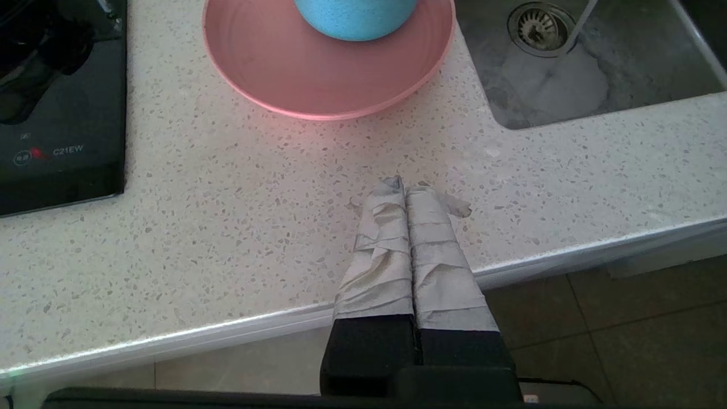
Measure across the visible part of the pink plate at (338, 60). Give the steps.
Real size ≈ 16.5 cm
Opposite edges: (212, 60), (443, 60)
Size in pixels = 443 - 212 = 231 px
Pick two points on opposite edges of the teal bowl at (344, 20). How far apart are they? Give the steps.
Real size ≈ 7.8 cm
Opposite edges: (305, 20), (405, 20)
Size in pixels = 405 - 305 = 100 px
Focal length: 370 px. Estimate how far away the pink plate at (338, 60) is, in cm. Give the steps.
Distance = focal length · real size / size in pixels = 370 · 16.5 / 231 = 26.4 cm
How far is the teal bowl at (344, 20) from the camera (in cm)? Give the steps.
Distance = focal length · real size / size in pixels = 370 · 7.8 / 100 = 28.9 cm
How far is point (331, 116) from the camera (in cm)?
25.3
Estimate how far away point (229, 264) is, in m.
0.251
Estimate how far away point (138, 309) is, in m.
0.242
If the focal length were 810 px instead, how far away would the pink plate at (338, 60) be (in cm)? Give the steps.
Distance = focal length · real size / size in pixels = 810 · 16.5 / 231 = 57.9 cm
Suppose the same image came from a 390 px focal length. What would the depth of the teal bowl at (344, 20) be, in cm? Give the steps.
Distance = focal length · real size / size in pixels = 390 · 7.8 / 100 = 30.4 cm
